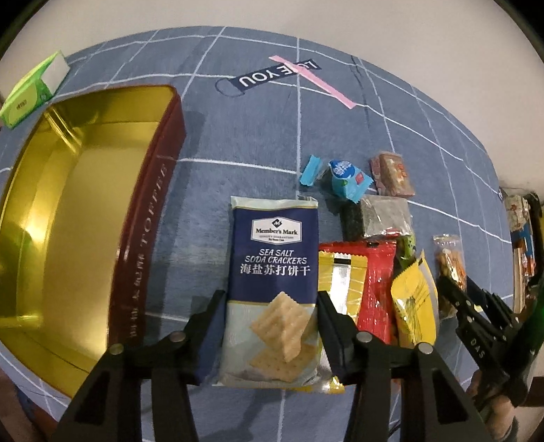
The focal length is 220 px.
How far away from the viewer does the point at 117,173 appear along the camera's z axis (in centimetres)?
14.9

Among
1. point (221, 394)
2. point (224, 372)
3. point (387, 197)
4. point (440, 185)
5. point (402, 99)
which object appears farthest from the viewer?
point (402, 99)

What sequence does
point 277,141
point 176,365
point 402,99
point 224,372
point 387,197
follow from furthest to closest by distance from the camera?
point 402,99 → point 277,141 → point 387,197 → point 224,372 → point 176,365

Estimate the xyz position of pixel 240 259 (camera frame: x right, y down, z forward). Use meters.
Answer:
(-0.018, 0.022, 0.120)

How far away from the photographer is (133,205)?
101 millimetres

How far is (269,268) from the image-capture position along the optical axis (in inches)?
4.58

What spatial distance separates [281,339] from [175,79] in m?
0.273

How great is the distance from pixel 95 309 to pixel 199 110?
0.200 m

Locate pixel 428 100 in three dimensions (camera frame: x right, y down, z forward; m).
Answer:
(0.329, -0.265, 0.313)

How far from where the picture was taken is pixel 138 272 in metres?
0.114

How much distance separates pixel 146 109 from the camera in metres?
0.152

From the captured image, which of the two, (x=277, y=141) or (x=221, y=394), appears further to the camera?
(x=277, y=141)

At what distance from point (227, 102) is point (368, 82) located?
0.229 m

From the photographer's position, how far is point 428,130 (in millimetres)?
267

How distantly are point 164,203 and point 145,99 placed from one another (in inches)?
3.75

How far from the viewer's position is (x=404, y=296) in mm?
122

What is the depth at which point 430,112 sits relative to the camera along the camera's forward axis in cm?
29.5

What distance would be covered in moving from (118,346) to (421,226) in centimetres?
27.0

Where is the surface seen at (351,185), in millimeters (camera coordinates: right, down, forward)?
(61, -28, 157)

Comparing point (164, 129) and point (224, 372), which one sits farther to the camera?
point (164, 129)

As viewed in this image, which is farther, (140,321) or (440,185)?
(440,185)

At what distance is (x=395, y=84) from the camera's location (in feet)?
0.950

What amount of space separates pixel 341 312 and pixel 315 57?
1.115 feet
